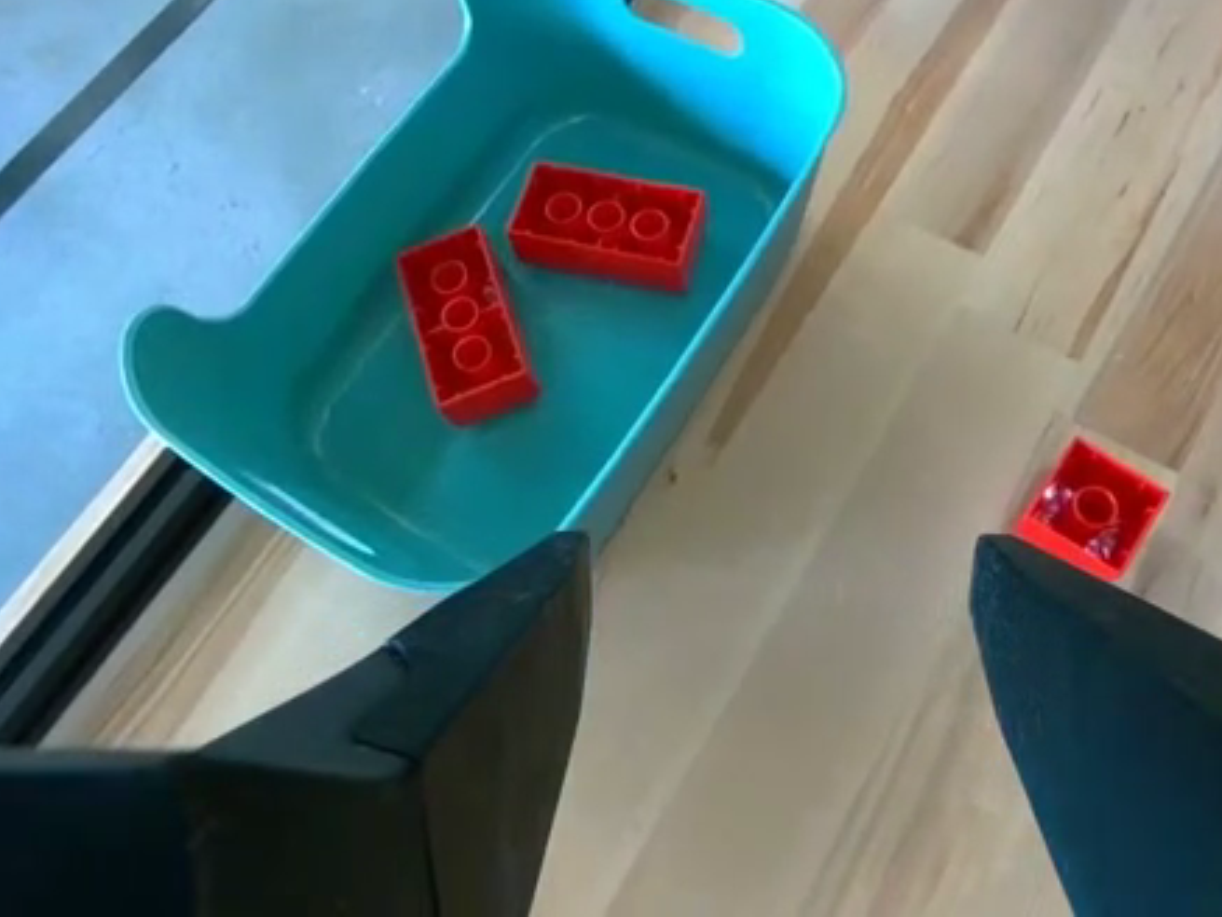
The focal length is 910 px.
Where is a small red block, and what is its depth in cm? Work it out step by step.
Location: (459, 303)
Edge pixels: (435, 241), (493, 414)
Size in pixels = √((493 - 435)² + (414 - 241)²) = 182 px
Physical size ≈ 6.5 cm
Depth = focal length × physical size / size in pixels = 910 × 6.5 / 182 = 32.5 cm
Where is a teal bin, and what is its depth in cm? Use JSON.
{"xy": [278, 390], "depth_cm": 30.1}
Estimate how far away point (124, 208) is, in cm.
138.4
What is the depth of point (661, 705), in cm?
27.6
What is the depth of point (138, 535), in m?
0.294
